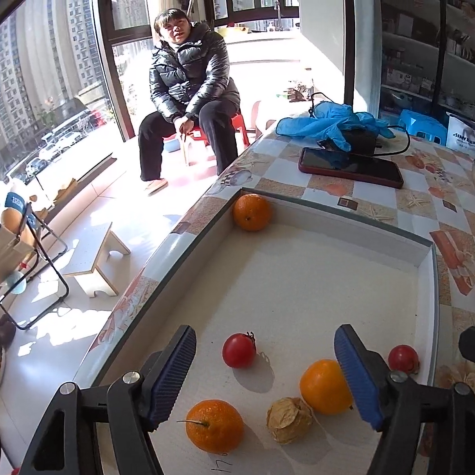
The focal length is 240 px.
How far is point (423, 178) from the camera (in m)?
0.320
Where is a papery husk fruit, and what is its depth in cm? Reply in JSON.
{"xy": [289, 419], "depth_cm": 11.7}
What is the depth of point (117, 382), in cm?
6.5
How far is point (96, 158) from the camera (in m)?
1.437
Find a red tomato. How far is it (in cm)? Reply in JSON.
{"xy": [238, 350], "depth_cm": 15.3}
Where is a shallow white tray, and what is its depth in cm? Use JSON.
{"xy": [427, 265], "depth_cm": 19.0}
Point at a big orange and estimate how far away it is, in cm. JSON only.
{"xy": [251, 212], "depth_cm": 22.8}
